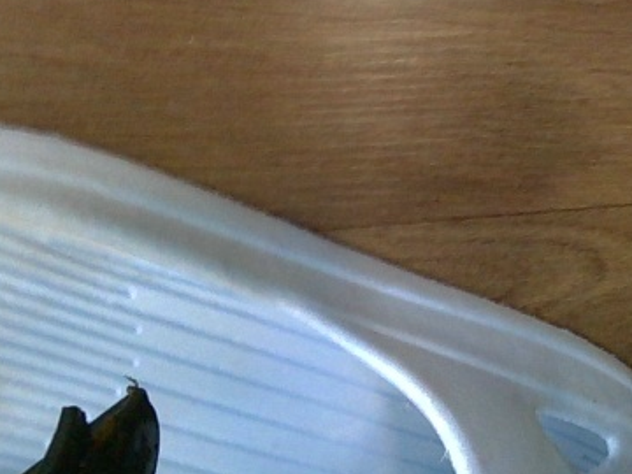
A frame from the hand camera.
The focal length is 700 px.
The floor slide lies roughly 6.1 centimeters from the fingertips.
